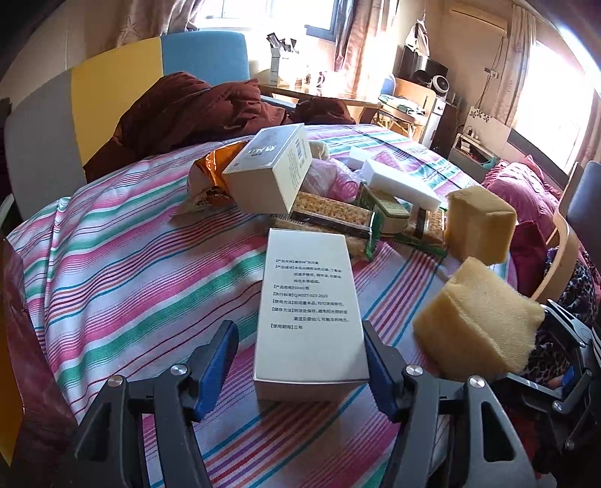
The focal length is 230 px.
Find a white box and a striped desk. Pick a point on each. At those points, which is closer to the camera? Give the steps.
White box: at (310, 300), depth: about 11.2 cm
Striped desk: at (124, 262), depth: about 17.4 cm
Depths: 11.2 < 17.4
Answer: white box
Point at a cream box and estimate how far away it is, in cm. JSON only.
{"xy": [271, 169], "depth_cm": 16.9}
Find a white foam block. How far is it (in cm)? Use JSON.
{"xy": [400, 184], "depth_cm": 23.0}
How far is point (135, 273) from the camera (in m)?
0.169
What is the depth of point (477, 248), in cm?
18.1
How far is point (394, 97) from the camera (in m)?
1.392
